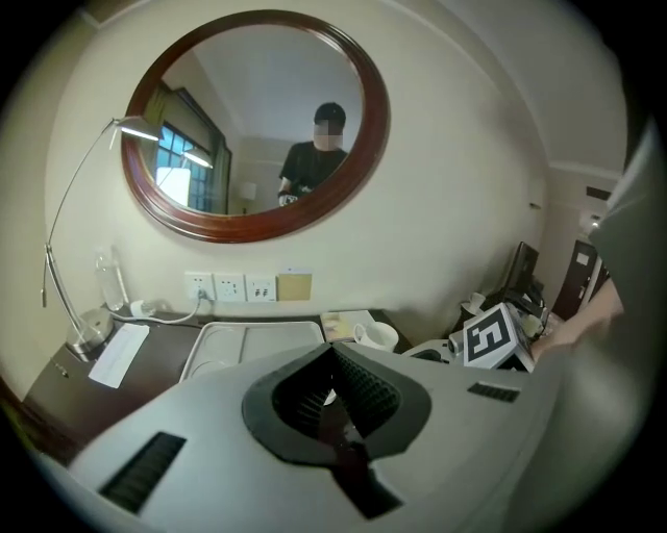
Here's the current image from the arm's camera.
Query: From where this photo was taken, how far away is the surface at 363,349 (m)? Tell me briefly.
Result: 0.096 m from the camera.
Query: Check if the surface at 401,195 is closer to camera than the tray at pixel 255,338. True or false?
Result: False.
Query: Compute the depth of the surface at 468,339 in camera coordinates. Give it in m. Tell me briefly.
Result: Around 0.139 m.
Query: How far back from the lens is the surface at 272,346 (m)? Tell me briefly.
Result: Roughly 0.359 m.
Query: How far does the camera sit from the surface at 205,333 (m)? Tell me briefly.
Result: About 0.326 m.
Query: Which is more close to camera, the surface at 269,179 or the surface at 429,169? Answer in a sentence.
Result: The surface at 269,179 is closer.
